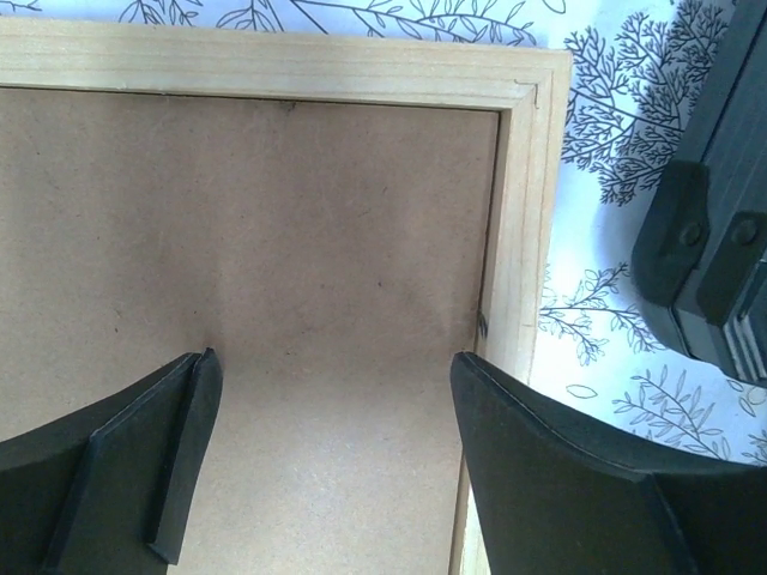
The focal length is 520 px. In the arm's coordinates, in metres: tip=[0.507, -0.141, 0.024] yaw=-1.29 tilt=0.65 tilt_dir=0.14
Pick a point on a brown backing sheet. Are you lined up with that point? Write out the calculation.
Brown backing sheet: at (79, 234)
Spot straight below the gripper: (329, 352)
Gap right in the picture ≈ -0.069 m
Gap up in the picture ≈ 0.035 m
Picture right, in the arm's axes = (cos(yaw), sin(yaw)) = (cos(-1.29), sin(-1.29)) = (0.277, -0.961)
Picture up, in the arm's axes = (-sin(yaw), cos(yaw)) = (0.961, 0.277)
Move = gap right × picture right + gap up × picture up = -0.069 × (0.277, -0.961) + 0.035 × (0.961, 0.277) = (0.015, 0.076) m
Target = tip + move = (0.507, -0.141) + (0.015, 0.076) = (0.522, -0.065) m
Distance to move = √(0.015² + 0.076²) = 0.077 m
Lined up (within 0.02 m)? 0.077 ≥ 0.02, so no
